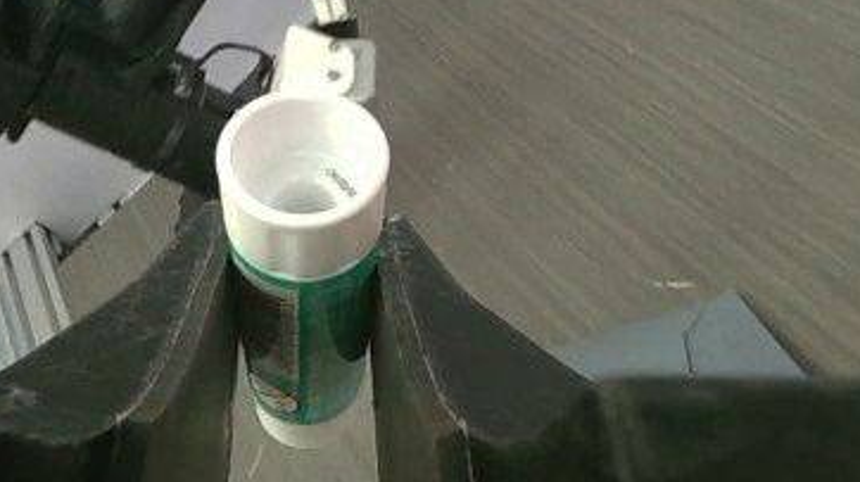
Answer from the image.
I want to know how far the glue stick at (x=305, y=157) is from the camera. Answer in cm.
approx. 11.4 centimeters

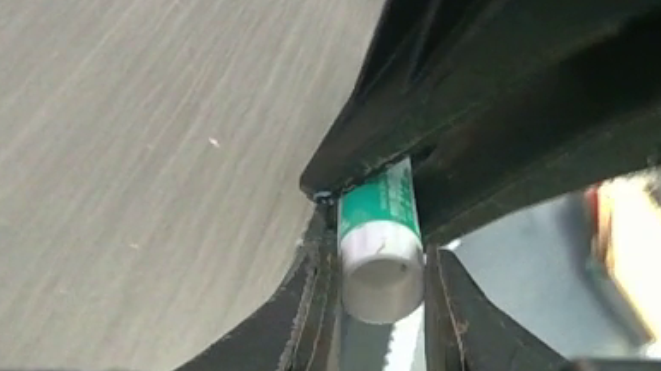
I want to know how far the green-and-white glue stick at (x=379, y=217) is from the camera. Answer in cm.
approx. 14.6 centimeters

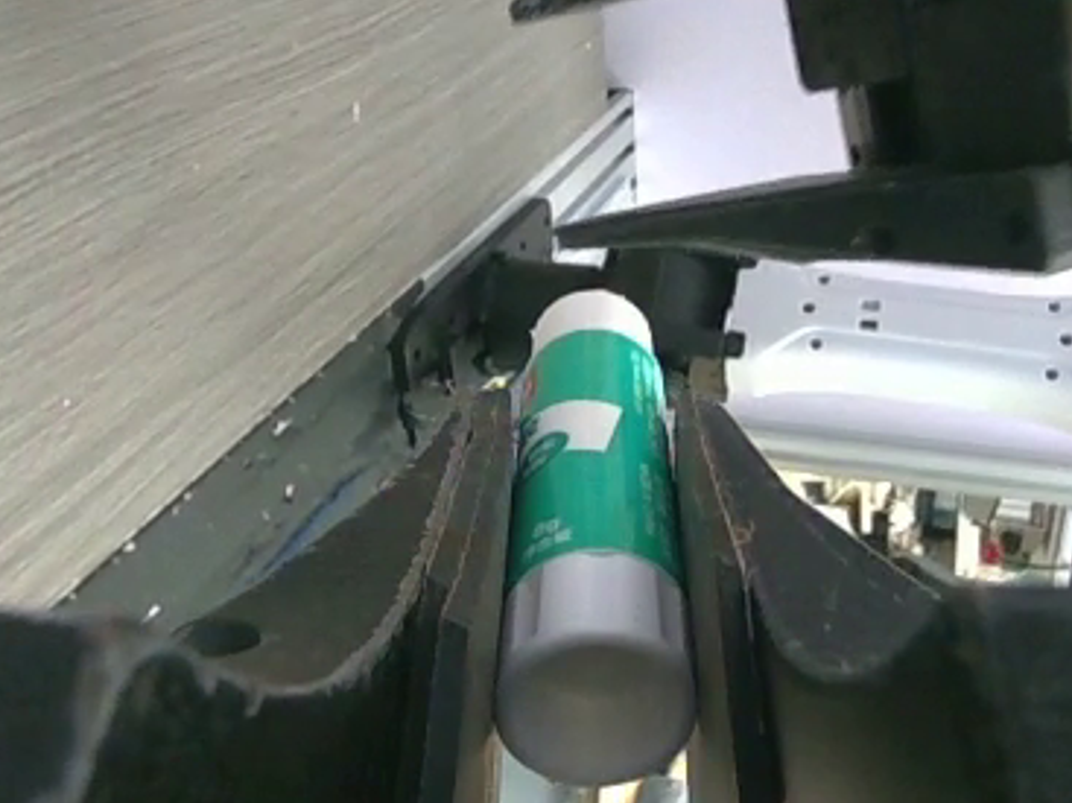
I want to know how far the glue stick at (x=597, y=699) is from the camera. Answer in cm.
approx. 10.1 centimeters

